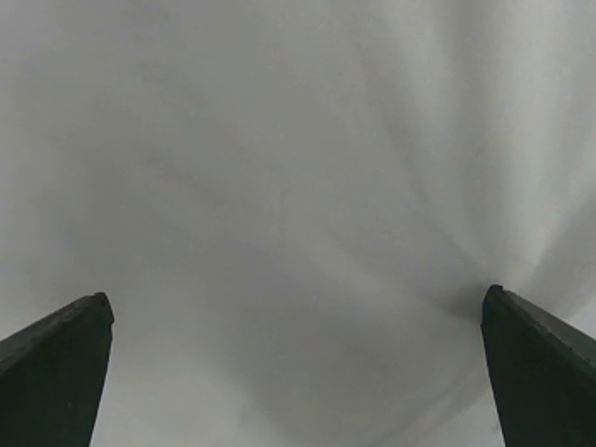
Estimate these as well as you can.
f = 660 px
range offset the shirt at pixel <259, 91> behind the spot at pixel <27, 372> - 3.4 cm
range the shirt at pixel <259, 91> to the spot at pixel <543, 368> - 7.8 cm
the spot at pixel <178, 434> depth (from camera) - 17.8 cm
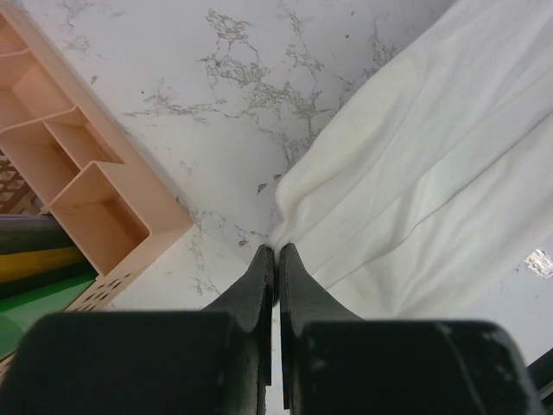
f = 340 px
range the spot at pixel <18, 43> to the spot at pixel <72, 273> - 28.5 cm
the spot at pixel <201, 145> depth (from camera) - 36.4 cm
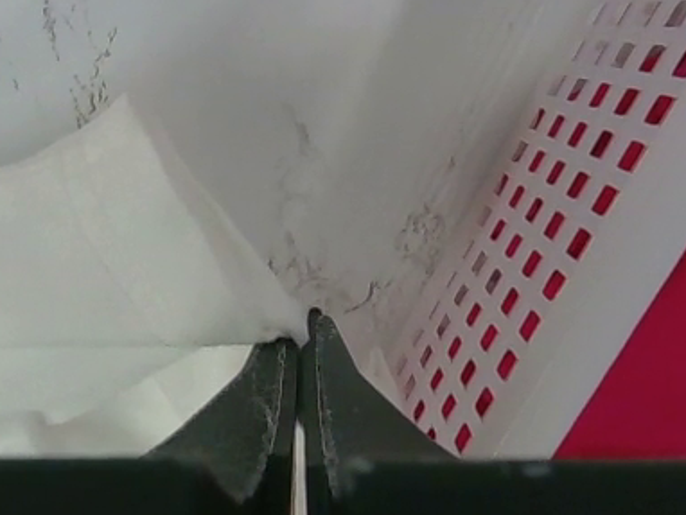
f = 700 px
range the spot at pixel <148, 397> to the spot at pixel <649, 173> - 14.9 cm
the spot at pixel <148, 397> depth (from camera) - 20.6 cm
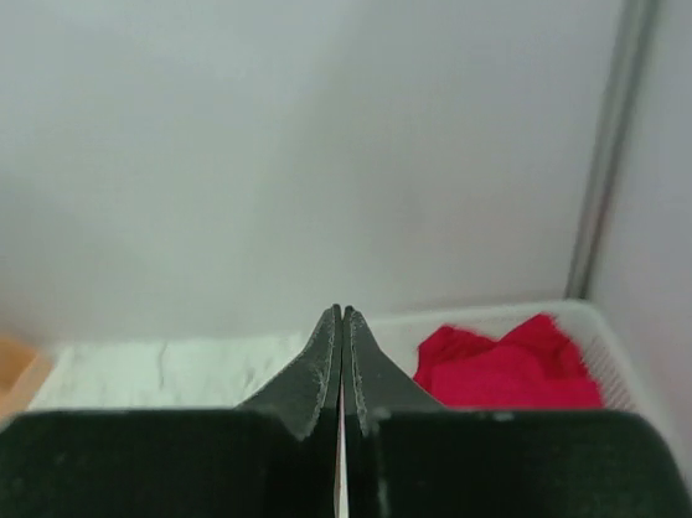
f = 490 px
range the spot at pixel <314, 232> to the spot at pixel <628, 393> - 43.5 cm
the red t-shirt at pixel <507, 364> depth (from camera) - 64.2 cm
